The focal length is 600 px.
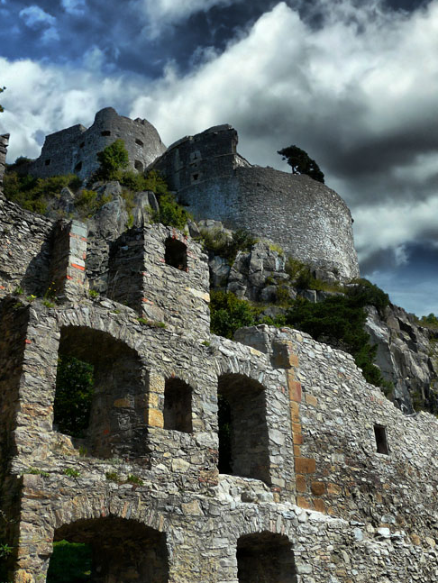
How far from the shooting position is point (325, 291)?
33.1m

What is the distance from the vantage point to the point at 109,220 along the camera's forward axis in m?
29.5

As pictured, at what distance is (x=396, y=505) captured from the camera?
1462 cm

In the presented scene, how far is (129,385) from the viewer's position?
34.1 feet

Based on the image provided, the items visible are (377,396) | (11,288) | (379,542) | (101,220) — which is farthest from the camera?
(101,220)

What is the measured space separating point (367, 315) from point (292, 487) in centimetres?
1847

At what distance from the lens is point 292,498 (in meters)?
11.8

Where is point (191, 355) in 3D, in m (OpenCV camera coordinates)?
(-0.52, 1.20, 11.34)

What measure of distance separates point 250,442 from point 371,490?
3.68 meters

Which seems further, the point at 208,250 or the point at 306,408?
the point at 208,250

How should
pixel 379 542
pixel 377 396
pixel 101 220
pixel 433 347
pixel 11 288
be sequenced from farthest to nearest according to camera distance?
pixel 433 347
pixel 101 220
pixel 377 396
pixel 379 542
pixel 11 288

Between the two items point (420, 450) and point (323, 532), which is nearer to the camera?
point (323, 532)

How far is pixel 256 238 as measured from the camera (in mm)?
37446

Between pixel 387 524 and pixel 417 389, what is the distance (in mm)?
17571

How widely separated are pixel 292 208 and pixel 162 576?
32.9 m

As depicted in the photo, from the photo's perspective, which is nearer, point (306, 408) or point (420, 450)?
point (306, 408)

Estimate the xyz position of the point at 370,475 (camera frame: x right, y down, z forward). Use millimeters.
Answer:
(3575, 4327, 14116)

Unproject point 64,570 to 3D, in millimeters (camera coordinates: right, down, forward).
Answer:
(-3220, 5820, 12433)

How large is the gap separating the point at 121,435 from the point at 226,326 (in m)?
12.3

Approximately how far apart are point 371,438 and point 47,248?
8916 mm

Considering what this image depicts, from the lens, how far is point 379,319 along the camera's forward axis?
1267 inches

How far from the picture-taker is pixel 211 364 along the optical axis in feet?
38.0

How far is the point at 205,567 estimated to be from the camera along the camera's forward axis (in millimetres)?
9467
